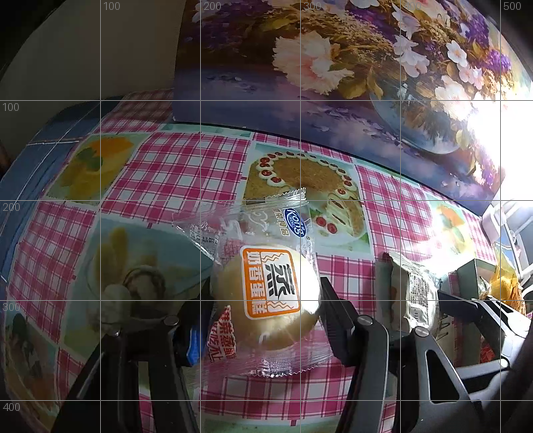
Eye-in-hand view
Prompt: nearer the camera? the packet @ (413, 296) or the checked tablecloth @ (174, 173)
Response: the packet

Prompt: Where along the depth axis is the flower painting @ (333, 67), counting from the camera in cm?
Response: about 15.9 centimetres

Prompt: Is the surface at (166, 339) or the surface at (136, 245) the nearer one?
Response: the surface at (166, 339)

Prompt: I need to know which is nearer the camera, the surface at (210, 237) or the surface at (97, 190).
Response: the surface at (210, 237)

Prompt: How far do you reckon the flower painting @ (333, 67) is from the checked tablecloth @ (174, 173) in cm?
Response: about 19.8 centimetres

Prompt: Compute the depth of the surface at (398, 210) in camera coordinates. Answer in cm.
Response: about 19.5 centimetres

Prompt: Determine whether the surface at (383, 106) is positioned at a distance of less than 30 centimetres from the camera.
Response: yes

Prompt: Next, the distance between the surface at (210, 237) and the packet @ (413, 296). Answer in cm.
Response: about 15.6 centimetres

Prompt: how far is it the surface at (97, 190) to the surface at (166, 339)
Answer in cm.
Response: about 17.5 centimetres

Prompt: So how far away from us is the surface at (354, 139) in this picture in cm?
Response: about 21.4 centimetres

